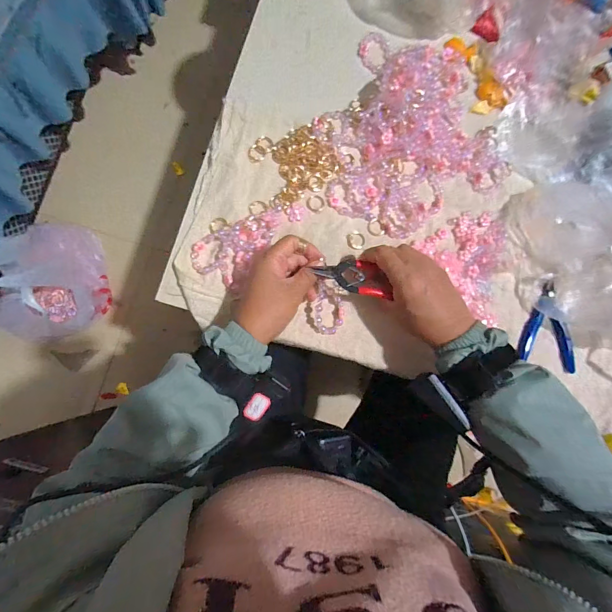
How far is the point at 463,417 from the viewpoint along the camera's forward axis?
345mm

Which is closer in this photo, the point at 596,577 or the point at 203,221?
the point at 596,577

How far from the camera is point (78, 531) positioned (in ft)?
0.599

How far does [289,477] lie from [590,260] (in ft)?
1.452

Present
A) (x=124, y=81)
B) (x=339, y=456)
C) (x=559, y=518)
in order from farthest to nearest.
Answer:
(x=124, y=81), (x=339, y=456), (x=559, y=518)

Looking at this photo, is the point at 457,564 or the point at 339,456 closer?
the point at 457,564

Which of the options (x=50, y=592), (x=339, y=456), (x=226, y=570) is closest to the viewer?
(x=50, y=592)

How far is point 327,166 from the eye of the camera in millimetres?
433

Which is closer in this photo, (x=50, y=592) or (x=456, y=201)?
(x=50, y=592)

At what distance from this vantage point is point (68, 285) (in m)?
0.779

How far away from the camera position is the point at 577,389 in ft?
1.460

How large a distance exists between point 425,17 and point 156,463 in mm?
638

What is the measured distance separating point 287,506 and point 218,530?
0.053 meters

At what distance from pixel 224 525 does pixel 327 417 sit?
0.696 m

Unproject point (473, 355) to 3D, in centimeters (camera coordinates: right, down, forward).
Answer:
(16.9, 5.0, 33.3)

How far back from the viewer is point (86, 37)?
2.370 feet

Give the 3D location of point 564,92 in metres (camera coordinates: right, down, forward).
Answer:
(0.348, -0.288, 0.443)

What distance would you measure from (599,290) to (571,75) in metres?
0.284

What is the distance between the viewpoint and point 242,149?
1.386 feet

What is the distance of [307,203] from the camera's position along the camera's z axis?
429 mm

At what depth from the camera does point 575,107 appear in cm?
44.1

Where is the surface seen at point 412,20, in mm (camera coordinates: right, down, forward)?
(149, -399, 460)

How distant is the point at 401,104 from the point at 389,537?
0.461 metres
